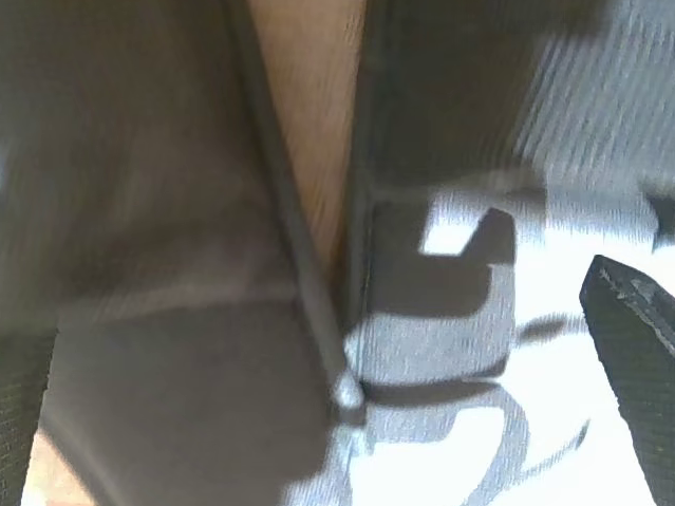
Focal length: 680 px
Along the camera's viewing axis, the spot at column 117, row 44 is 13cm out.
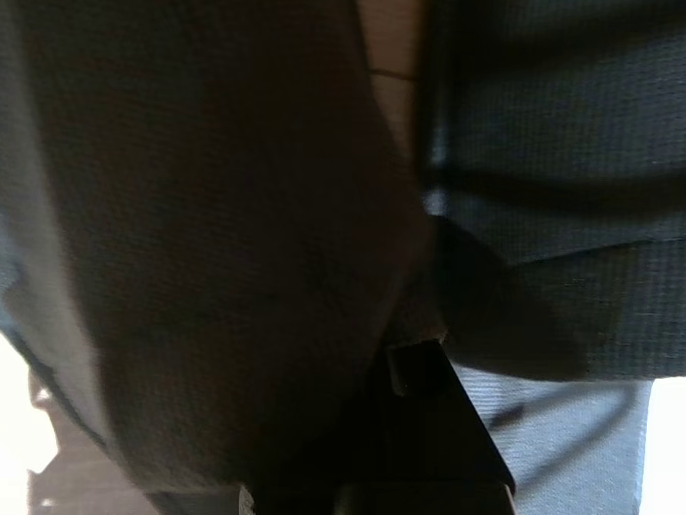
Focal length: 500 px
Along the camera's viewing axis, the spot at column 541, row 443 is 17cm out.
